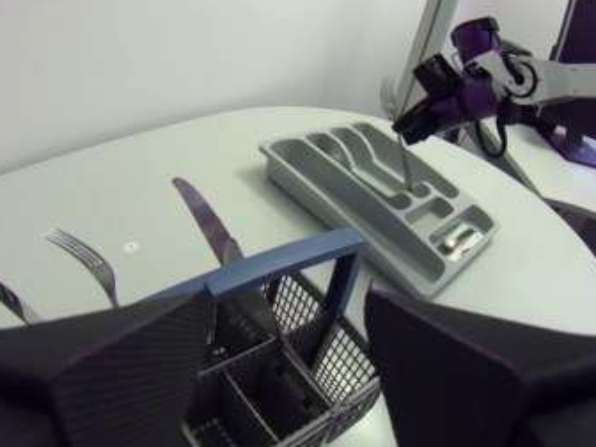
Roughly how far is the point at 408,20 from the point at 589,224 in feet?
4.88

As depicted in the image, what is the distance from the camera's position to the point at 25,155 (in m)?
0.57

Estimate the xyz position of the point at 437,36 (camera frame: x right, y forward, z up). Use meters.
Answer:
(0.344, 0.864, 0.450)

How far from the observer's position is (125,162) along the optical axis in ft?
2.06

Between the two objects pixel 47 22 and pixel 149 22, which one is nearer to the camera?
pixel 47 22

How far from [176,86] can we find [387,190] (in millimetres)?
454

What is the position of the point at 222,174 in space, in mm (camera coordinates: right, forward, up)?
(-126, 661, 81)

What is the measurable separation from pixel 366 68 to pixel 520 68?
32.49 inches

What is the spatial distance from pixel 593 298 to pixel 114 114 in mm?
965

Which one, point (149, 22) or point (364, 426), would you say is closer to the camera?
point (364, 426)

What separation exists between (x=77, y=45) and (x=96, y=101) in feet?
0.38

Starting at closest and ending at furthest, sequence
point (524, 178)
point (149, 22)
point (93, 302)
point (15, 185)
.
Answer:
1. point (93, 302)
2. point (15, 185)
3. point (149, 22)
4. point (524, 178)

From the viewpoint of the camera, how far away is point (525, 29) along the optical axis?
167.3 centimetres

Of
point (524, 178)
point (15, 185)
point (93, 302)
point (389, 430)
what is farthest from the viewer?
point (524, 178)

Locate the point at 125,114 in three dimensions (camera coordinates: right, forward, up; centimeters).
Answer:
(-32.4, 68.4, 20.1)

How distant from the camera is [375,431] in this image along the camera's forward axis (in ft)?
1.22

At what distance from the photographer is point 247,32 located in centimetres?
77.6

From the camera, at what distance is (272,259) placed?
8.98 inches

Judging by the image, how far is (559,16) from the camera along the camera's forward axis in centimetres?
153.8

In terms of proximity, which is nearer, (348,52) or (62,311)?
(62,311)

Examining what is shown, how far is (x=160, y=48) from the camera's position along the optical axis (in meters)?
0.66

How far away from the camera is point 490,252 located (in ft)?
2.12

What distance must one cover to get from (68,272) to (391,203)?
502 mm
